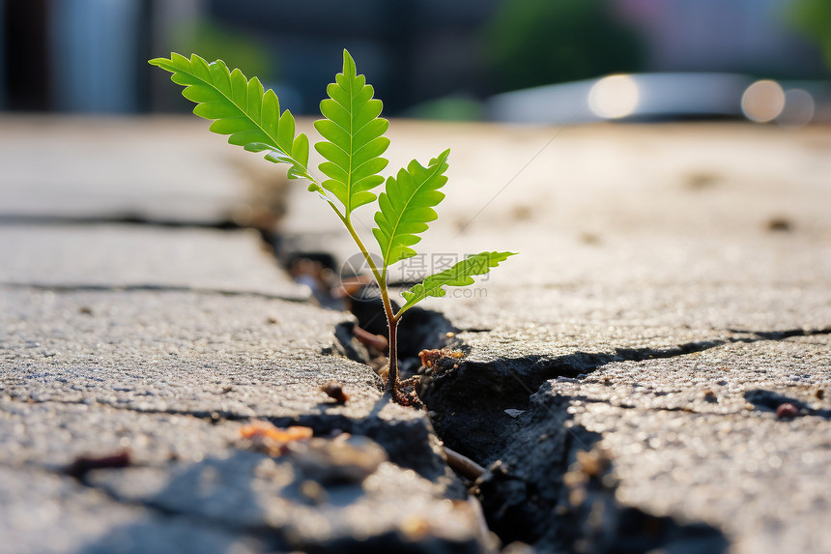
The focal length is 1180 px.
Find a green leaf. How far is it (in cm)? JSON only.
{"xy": [351, 137], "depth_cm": 37.8}
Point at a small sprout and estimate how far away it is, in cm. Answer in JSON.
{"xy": [338, 169], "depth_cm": 38.4}
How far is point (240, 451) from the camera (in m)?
0.350
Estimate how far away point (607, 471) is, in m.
0.342
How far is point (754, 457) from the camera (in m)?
0.344
